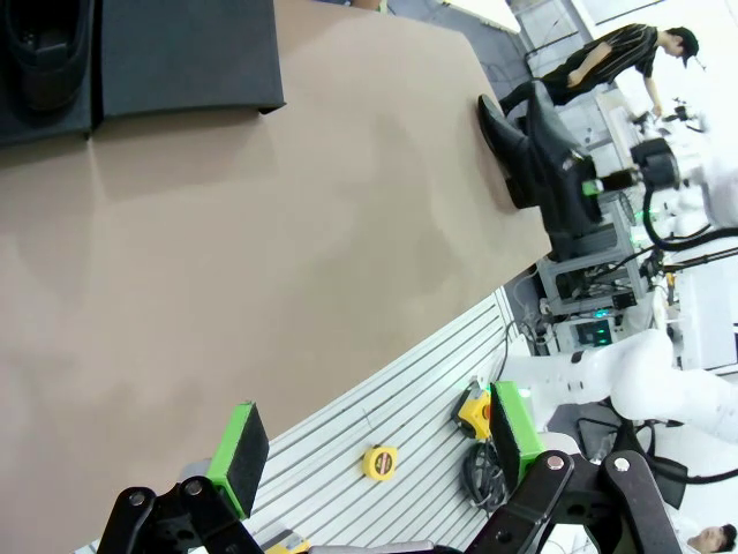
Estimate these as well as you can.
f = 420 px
closer one (the grey slatted panel at (x=382, y=404), the point at (x=629, y=257)) ... the grey slatted panel at (x=382, y=404)
lens-to-point at (x=346, y=297) distance ... 54.2 centimetres
the yellow tape measure at (x=382, y=463) distance from viewpoint ... 67.7 centimetres
the point at (x=581, y=25) distance to camera ... 297.3 centimetres
the point at (x=268, y=322) camera range ... 46.2 centimetres
the point at (x=272, y=481) distance from lens ... 56.6 centimetres
